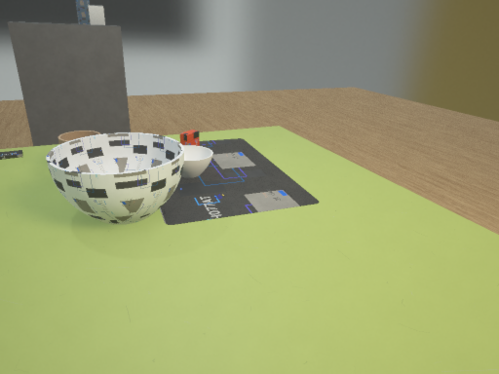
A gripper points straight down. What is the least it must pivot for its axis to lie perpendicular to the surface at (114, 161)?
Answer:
68 deg
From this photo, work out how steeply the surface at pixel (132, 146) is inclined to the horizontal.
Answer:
81 deg
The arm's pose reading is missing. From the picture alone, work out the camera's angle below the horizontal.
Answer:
24 deg
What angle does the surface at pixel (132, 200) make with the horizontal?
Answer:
70 deg
